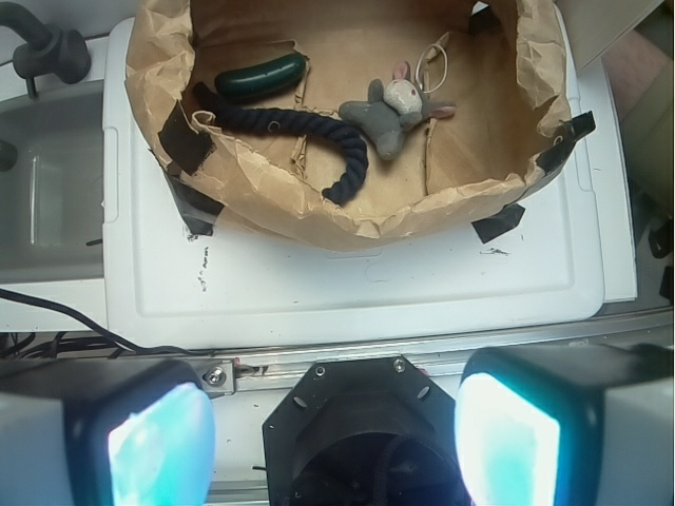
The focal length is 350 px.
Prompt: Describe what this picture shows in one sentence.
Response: A camera above a gripper looks at a brown paper bag, held with black tape on a white surface, with a grey stuffed animal, a dark rope and a dark green cucumber-like object inside.

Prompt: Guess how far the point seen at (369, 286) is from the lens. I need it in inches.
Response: approx. 11.0 inches

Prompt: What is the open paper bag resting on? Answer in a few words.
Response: A white plastic surface

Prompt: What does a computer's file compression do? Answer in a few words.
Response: Makes files take up less space

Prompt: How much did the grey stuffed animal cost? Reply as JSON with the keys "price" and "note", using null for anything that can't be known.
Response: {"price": null, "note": "The photo doesn't show what the stuffed animal cost."}

